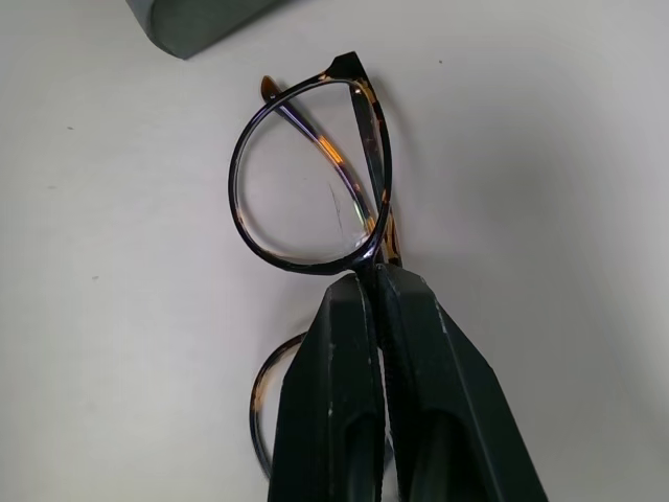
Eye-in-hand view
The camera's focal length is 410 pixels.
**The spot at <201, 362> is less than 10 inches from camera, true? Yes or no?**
Yes

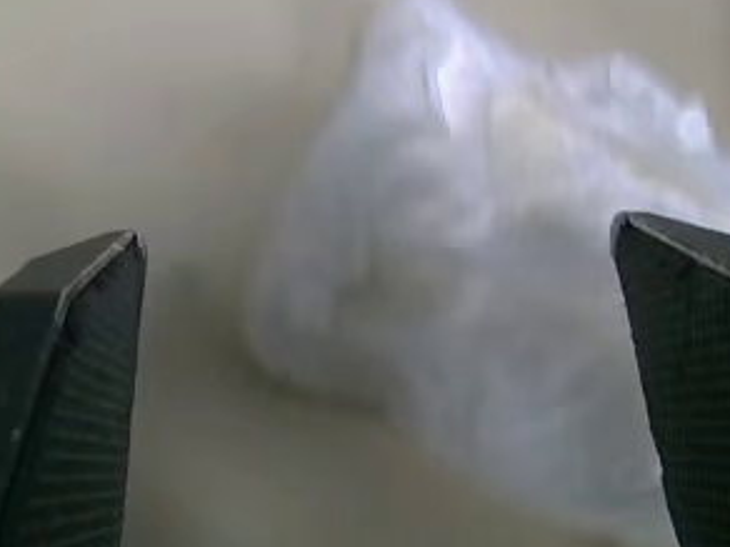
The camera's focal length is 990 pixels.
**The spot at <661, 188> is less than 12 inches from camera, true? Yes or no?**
Yes

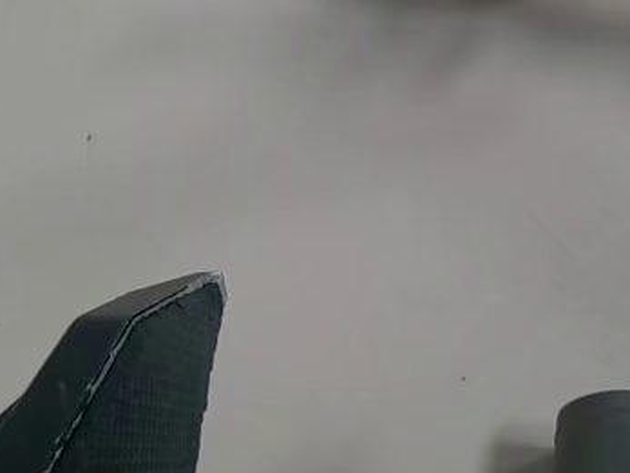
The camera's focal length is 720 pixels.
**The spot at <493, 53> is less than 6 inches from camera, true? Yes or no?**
No

